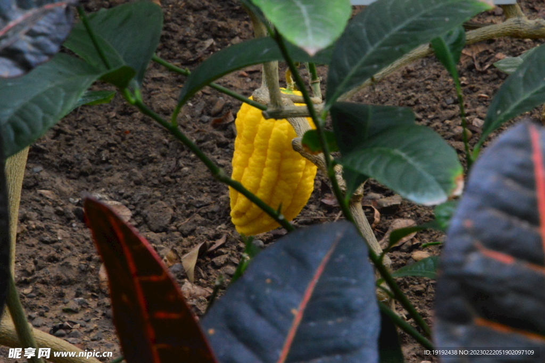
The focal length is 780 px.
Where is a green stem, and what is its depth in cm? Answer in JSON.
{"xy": [338, 188], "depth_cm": 66.0}
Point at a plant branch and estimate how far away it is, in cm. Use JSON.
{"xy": [213, 166], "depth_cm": 67.8}
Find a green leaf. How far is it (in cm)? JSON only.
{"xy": [243, 61], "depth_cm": 67.8}
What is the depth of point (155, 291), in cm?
51.8
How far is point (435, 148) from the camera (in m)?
0.598
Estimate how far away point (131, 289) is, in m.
0.523
